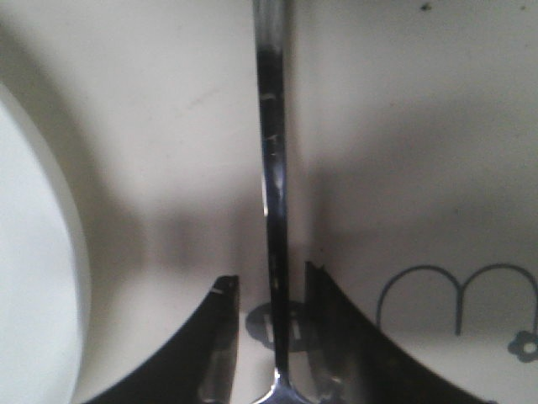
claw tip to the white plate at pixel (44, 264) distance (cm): 8
